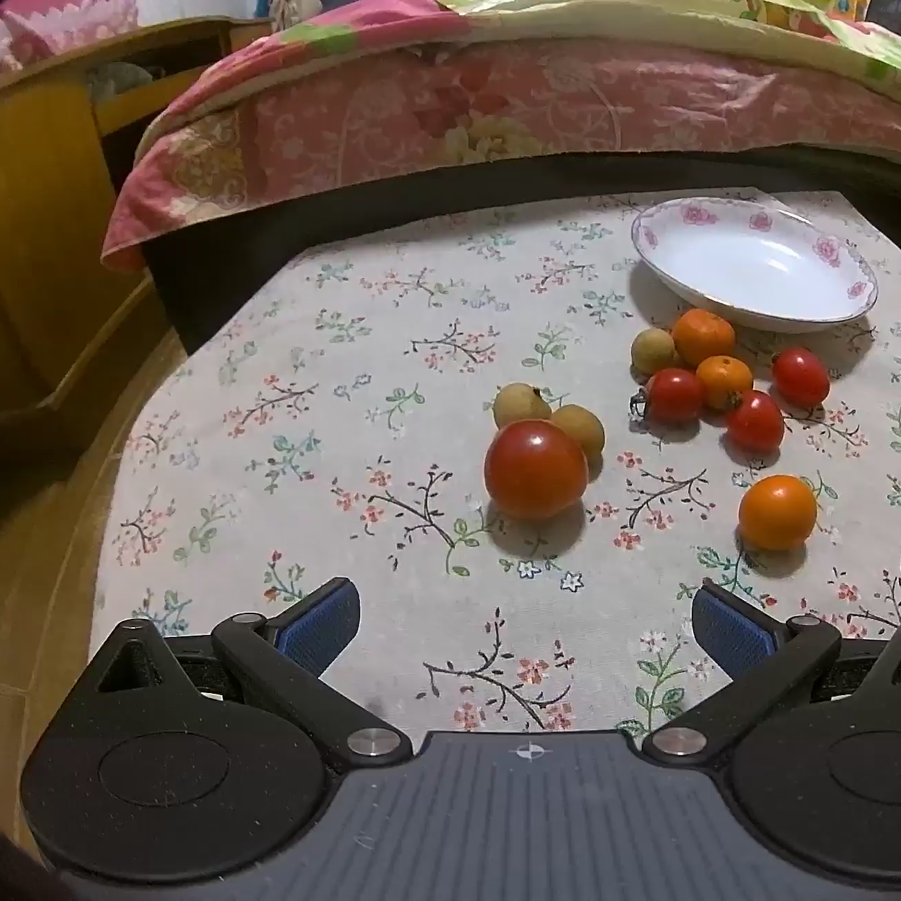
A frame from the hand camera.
[request] What does the tomato located at (536, 470) measure across in millimeters? Just the number.
[reply] 41
[request] From the camera, how far is the tomato located at (536, 470) in millimeters? Just the number.
[reply] 195
[request] what is distance between the orange fruit located at (702, 336) and the tomato located at (536, 470)
Use millimeters. Just the number.
[reply] 130
[request] What distance separates the white plate from the camera in millimeters? Just the number.
[reply] 340
[request] Report the depth value at the orange fruit located at (702, 336). Use millimeters. Just the number.
[reply] 258
